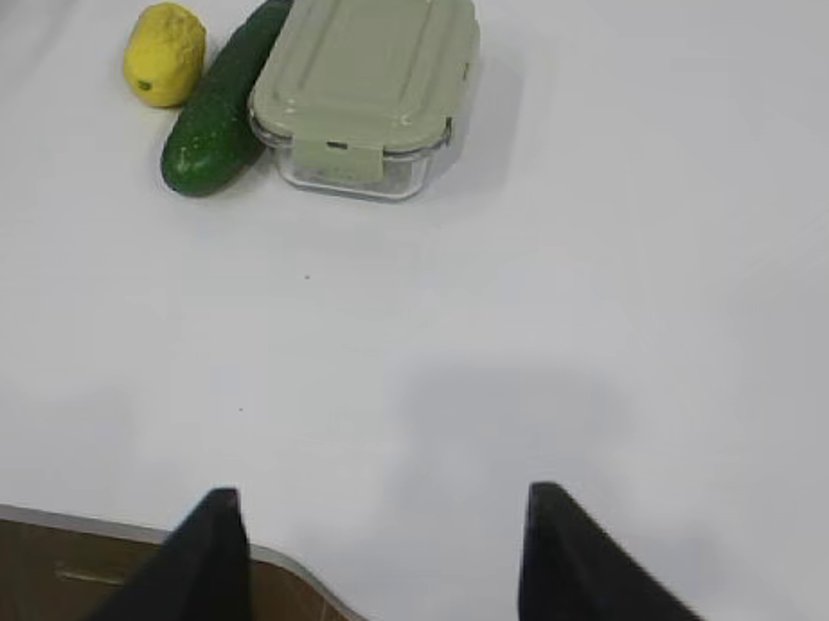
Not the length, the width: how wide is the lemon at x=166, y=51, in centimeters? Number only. 4.3
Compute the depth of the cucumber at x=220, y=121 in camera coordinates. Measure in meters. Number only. 0.469
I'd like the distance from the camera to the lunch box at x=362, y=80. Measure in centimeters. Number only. 45.0
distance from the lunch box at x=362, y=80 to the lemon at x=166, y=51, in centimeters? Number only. 12.6
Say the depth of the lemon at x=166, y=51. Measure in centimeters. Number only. 49.9
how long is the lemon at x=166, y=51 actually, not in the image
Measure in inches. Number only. 2.4
